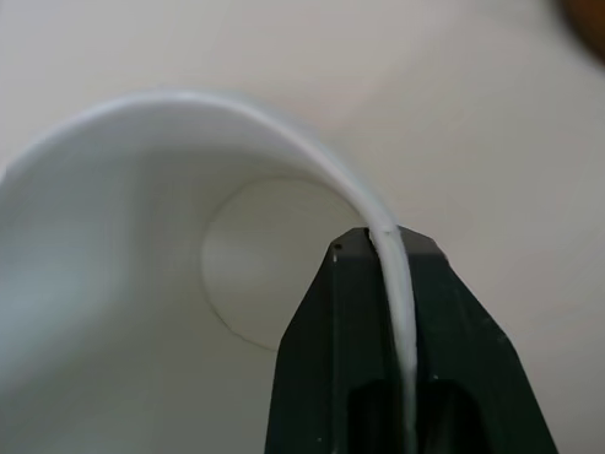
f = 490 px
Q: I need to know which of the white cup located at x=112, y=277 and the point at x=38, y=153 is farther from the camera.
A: the white cup located at x=112, y=277
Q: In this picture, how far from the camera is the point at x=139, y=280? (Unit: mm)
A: approx. 125 mm
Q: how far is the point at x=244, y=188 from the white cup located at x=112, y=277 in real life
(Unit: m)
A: approx. 0.045 m
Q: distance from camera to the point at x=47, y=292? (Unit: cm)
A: approx. 9.8 cm
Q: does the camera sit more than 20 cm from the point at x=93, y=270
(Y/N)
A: N
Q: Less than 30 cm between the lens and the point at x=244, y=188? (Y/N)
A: Y
